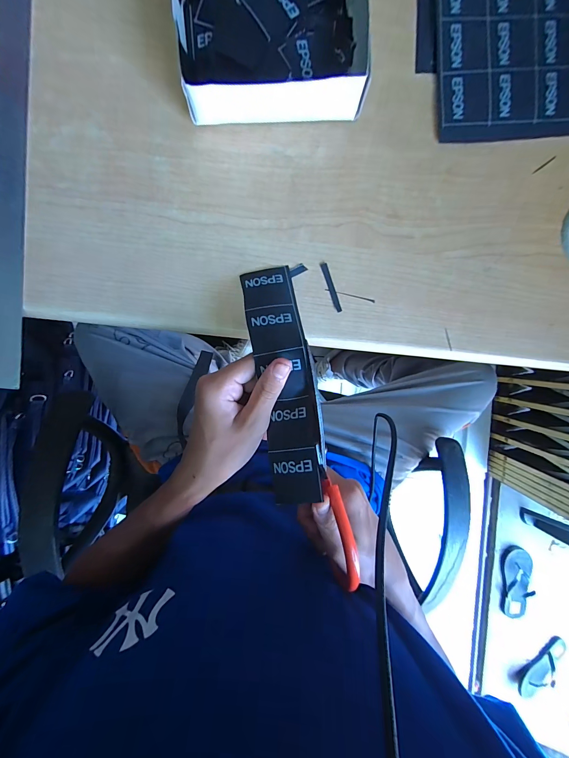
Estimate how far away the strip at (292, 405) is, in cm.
24.4
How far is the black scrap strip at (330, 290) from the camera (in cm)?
26.9
